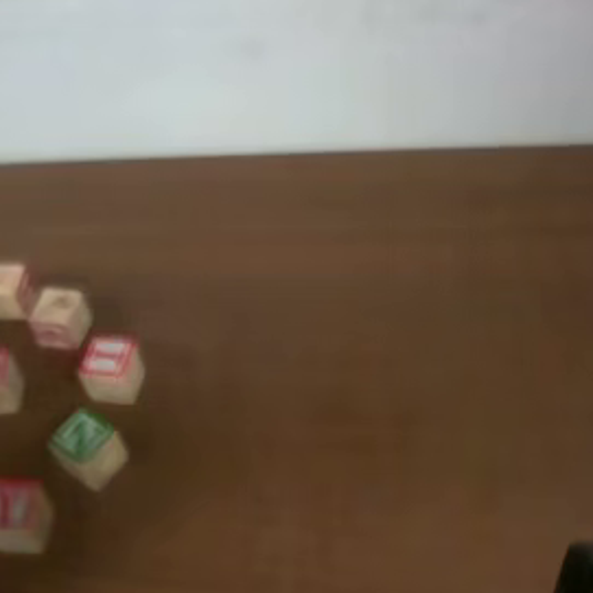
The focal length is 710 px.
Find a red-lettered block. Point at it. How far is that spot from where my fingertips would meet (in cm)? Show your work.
Where the fingertips would meet: pixel (211, 576), depth ~ 9.5 cm
Red-lettered block: pixel (12, 515), depth ~ 38.9 cm
Ahead = object depth - fingertip depth = 38.9 - 9.5 = 29.4 cm
Right of the fingertips ~ -11.0 cm
Down from the fingertips ~ 7.5 cm
Straight-line distance = sqrt(ahead**2 + right**2 + down**2) = sqrt(29.4**2 + (-11.0)**2 + 7.5**2) = 32.3 cm
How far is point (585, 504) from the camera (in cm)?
38.4
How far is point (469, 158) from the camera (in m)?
0.594
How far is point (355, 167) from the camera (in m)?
0.606
